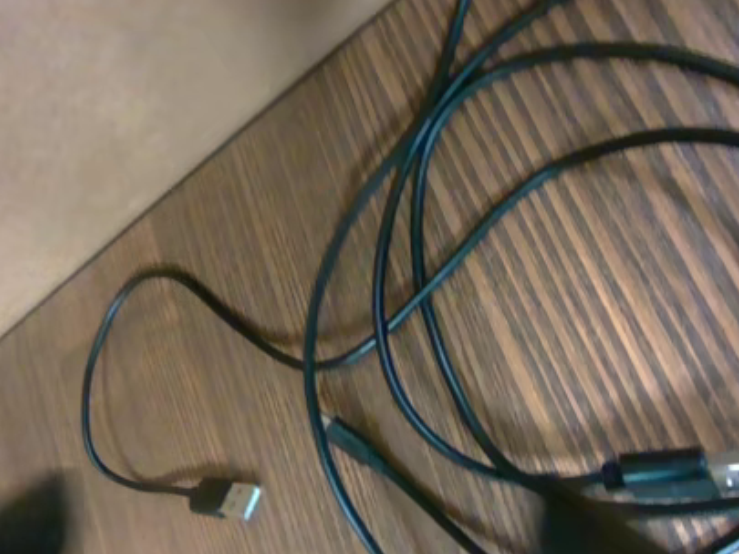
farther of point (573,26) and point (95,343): Point (95,343)
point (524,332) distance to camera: 0.16 metres
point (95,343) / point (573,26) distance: 0.24 metres
